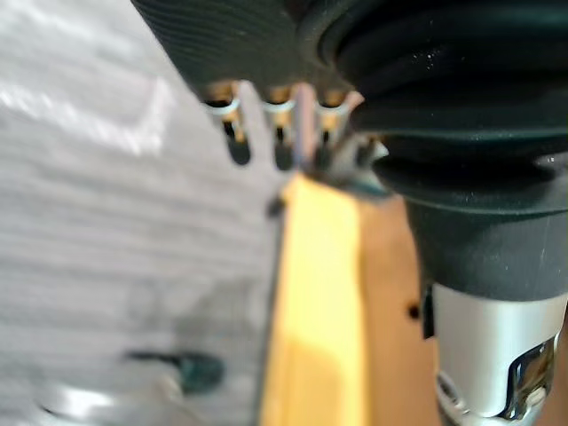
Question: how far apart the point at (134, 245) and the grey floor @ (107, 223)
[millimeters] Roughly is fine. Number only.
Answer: 68

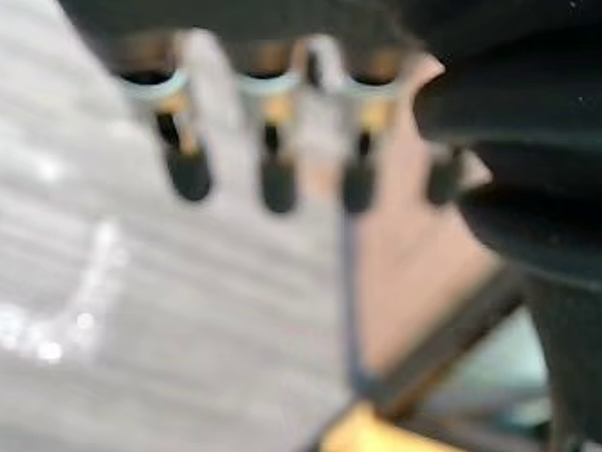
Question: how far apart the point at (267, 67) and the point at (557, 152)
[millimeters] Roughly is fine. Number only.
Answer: 80

